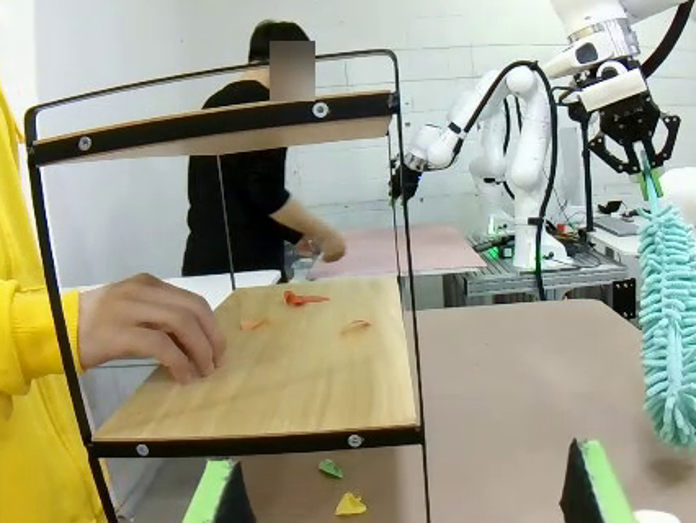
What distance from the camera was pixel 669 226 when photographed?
570 mm

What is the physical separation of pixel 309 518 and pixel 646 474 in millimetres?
317

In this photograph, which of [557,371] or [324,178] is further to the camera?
[324,178]

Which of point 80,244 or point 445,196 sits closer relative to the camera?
point 80,244

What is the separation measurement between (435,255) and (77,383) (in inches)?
72.83

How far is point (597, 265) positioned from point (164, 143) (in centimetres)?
195.7

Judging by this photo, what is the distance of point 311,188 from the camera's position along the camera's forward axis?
11.848 feet

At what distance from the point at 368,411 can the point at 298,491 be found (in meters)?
0.25

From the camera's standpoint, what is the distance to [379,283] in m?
0.66

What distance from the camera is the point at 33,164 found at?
0.30m

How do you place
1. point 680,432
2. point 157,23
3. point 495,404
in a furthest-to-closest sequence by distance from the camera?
point 157,23 → point 495,404 → point 680,432

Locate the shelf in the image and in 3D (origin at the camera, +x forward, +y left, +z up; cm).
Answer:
(278,378), at (40.1, 4.9, -8.0)

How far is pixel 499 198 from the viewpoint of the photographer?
271.6cm

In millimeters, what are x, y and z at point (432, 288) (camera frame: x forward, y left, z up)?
(2143, -308, -97)

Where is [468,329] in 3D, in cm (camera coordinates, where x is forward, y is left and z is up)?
(97.2, -20.2, -11.3)

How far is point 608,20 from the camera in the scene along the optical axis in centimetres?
60.6

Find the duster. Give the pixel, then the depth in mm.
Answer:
[672,345], 473 mm

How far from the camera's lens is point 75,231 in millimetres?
2004

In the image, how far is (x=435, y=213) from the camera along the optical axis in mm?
3574
